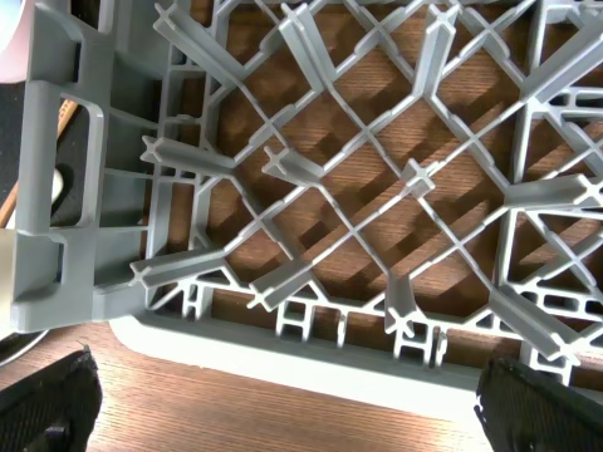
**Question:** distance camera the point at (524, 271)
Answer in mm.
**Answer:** 222 mm

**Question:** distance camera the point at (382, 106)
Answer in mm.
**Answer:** 235 mm

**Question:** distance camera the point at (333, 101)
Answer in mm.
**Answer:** 240 mm

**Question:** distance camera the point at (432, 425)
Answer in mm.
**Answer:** 236 mm

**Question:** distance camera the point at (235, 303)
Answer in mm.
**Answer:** 257 mm

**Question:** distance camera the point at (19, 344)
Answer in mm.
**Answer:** 295 mm

